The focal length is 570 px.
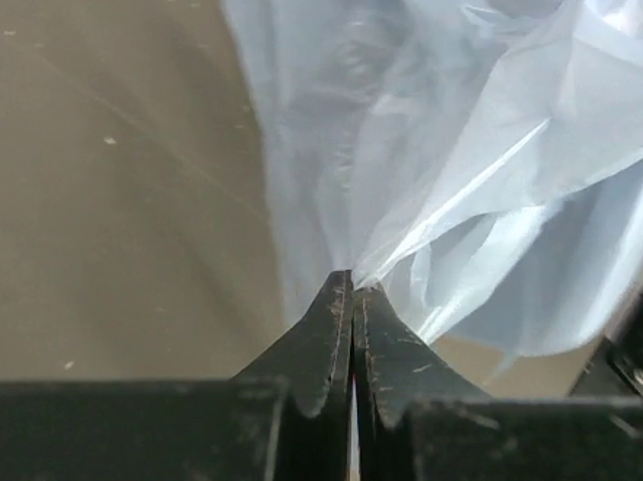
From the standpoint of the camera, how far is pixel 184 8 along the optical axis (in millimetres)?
485

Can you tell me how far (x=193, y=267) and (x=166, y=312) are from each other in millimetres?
37

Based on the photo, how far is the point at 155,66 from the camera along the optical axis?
1.491ft

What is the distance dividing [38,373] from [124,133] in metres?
0.177

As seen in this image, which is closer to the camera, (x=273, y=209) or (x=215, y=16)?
(x=273, y=209)

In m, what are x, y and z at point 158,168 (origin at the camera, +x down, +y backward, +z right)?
(-0.054, -0.426, -0.121)

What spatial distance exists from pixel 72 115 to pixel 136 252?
11.2cm

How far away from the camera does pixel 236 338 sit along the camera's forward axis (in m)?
0.407

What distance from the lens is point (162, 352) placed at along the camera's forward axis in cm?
38.5

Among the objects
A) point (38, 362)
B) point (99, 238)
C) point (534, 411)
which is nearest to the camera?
point (534, 411)

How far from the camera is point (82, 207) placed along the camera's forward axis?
0.395 metres

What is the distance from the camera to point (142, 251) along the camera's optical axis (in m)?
0.401

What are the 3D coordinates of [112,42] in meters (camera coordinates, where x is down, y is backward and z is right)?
(-0.155, -0.447, -0.164)

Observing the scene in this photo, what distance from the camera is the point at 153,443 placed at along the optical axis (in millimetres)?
33

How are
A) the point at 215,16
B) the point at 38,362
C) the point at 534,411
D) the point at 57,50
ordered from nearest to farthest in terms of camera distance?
1. the point at 534,411
2. the point at 38,362
3. the point at 57,50
4. the point at 215,16

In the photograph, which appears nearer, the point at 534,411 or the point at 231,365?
the point at 534,411

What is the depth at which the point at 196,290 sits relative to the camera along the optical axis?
407 mm

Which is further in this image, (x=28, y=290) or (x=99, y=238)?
(x=99, y=238)

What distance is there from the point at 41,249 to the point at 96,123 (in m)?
0.103

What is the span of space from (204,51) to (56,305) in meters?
0.239

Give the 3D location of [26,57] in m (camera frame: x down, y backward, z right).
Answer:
(-0.133, -0.415, -0.214)

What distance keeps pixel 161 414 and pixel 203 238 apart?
1.297 feet

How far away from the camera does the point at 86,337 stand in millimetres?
369
